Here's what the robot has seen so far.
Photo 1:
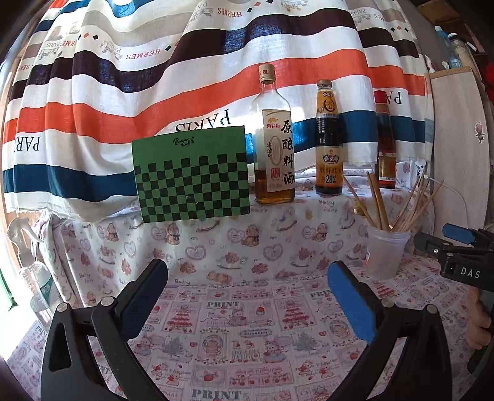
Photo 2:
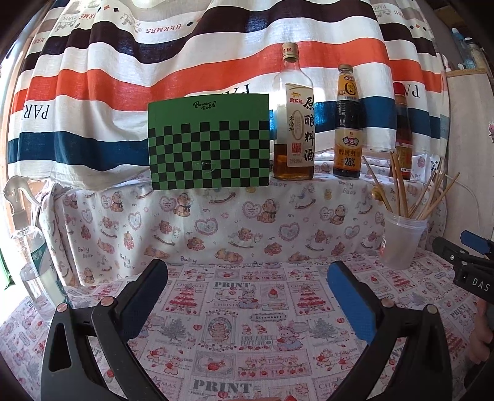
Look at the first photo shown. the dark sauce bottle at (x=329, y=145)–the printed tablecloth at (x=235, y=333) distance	14 in.
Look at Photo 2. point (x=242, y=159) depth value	10 in.
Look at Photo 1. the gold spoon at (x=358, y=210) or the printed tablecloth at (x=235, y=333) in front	The printed tablecloth.
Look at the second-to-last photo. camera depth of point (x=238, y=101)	13 in.
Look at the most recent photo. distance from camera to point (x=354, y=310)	3 in.
